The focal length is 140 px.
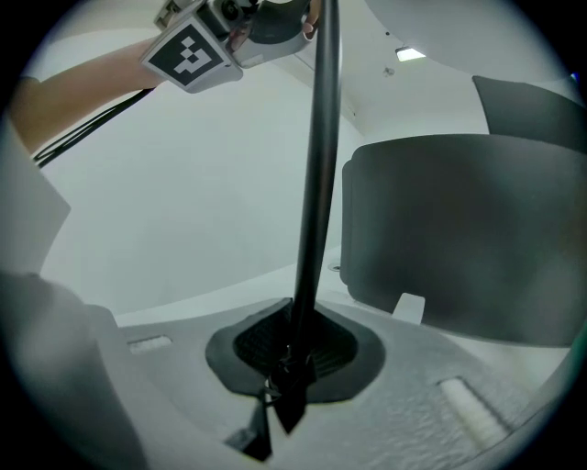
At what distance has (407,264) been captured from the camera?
150 mm

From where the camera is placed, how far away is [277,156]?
113.9cm

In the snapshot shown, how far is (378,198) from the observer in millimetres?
173

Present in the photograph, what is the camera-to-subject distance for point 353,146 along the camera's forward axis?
6.985 ft

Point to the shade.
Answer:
[459,230]

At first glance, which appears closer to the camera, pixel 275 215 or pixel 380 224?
pixel 380 224

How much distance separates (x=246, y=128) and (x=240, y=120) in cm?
7.4

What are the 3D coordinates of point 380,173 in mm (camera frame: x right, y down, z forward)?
(117, -80, 165)

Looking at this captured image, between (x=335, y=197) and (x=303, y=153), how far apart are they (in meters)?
0.70

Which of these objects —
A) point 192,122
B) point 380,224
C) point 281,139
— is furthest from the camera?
point 281,139

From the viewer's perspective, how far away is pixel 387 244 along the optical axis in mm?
169

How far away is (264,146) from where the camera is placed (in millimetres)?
1041

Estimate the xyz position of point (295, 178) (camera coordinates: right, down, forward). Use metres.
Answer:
(0.010, -0.526, 1.303)

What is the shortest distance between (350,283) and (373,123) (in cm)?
363.4

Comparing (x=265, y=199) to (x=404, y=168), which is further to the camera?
(x=265, y=199)

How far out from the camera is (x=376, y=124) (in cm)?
229.9

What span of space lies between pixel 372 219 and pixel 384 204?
2.8 cm

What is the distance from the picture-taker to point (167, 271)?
65.6 centimetres
